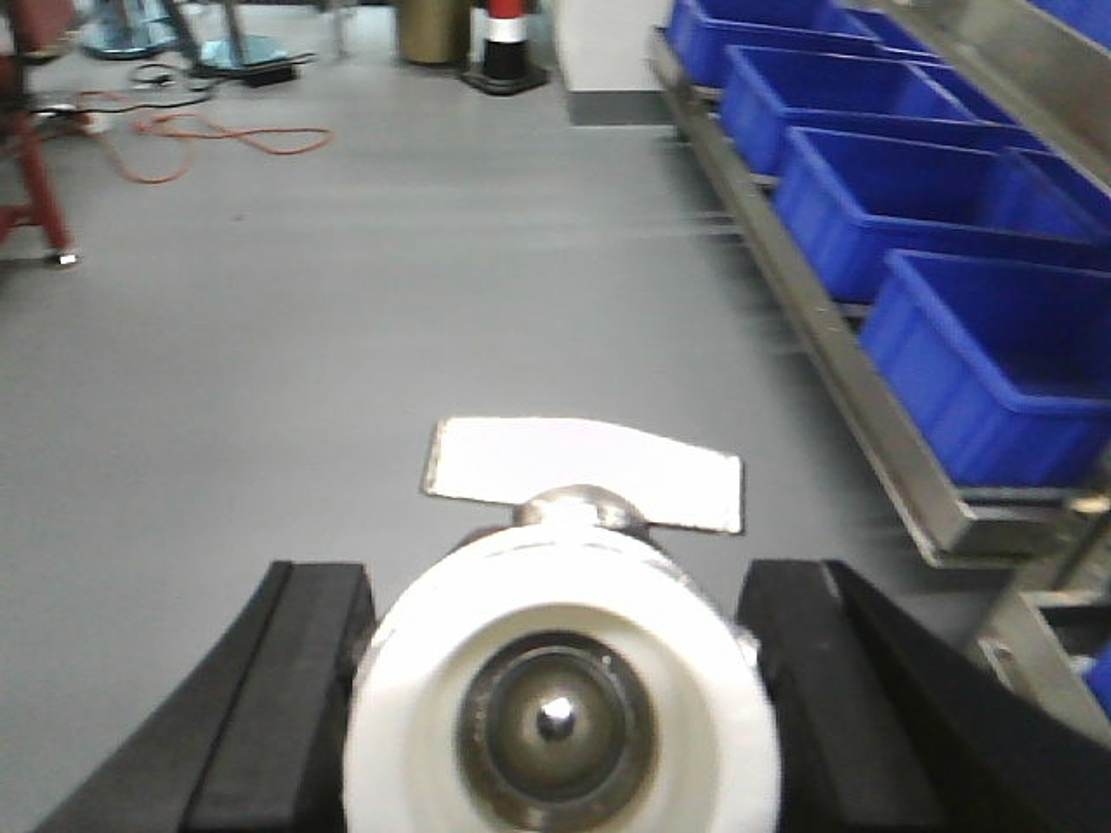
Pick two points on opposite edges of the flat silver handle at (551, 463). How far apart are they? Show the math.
Real span ≈ 9.4 cm
Edge pixels: (432, 448), (741, 488)
Span in pixels = √((741 - 432)² + (488 - 448)²) = 312 px
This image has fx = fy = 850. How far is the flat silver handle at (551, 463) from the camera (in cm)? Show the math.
Distance from the camera = focal length × real span / span in pixels = 850 × 9.4 / 312 = 25.6 cm
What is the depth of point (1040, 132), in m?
1.00
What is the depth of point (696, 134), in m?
2.20
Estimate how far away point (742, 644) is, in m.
0.10
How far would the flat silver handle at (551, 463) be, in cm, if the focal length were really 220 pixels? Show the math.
Distance from the camera = focal length × real span / span in pixels = 220 × 9.4 / 312 = 6.6 cm
